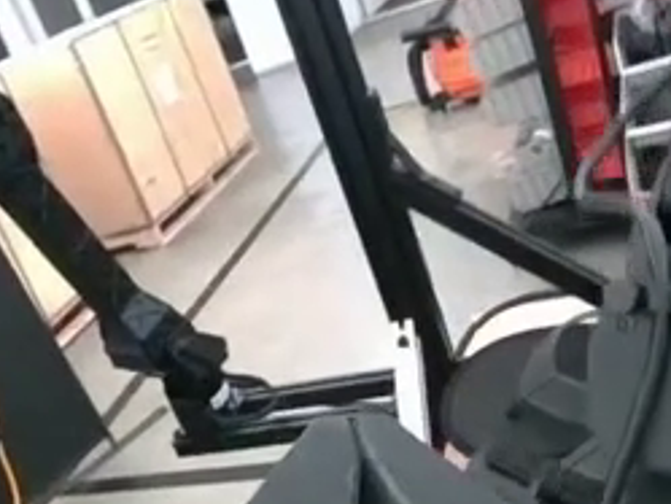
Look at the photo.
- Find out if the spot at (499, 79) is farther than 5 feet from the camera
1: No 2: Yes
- 2
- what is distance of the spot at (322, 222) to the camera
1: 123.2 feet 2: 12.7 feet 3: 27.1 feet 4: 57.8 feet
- 2
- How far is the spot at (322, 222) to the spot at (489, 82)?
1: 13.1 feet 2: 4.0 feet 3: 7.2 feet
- 2
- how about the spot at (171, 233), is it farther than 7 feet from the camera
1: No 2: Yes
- 2
